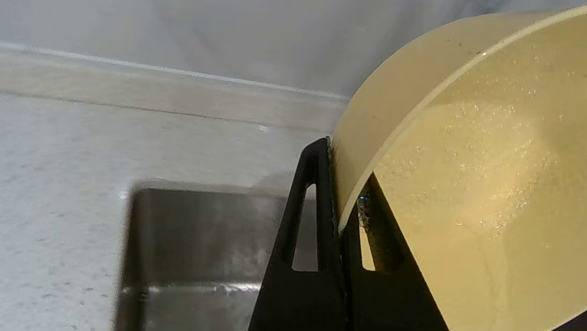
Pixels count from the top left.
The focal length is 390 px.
From the spot at <6, 237>, how far is the wet bowl at <519, 178>?
13.3 in

Between the spot at <504, 4> and the spot at <97, 293>, how far is it?
18.7 in

Distance of the spot at <522, 224> from the lens?
6.0 in

Are the camera and the wet bowl at <519, 178> separated by more than 14 in?
No

